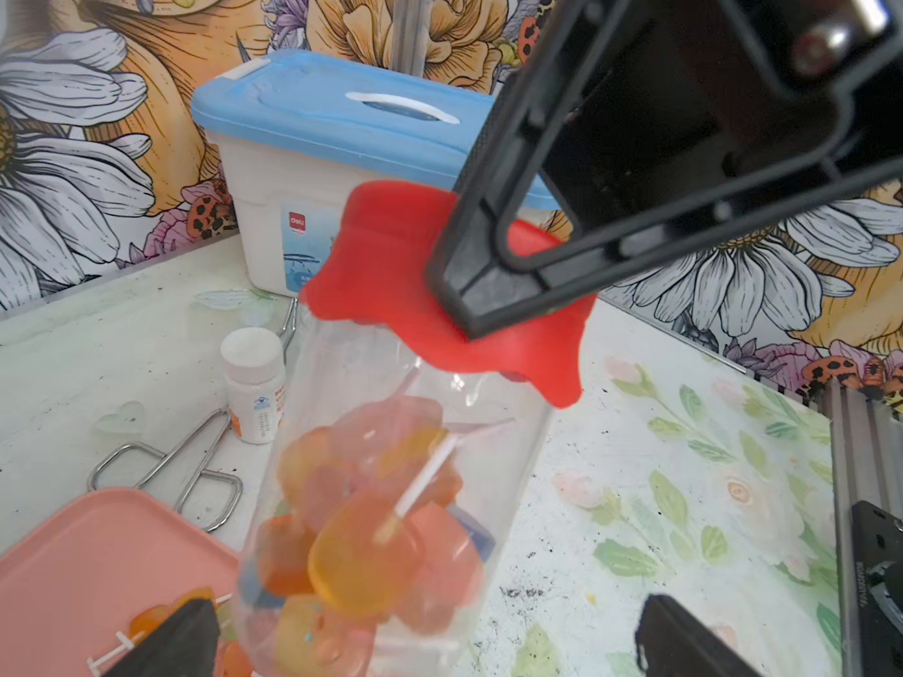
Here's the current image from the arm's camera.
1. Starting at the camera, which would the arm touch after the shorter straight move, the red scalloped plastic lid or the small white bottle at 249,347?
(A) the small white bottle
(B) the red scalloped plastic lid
(B)
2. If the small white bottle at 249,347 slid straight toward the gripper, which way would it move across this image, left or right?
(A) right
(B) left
(A)
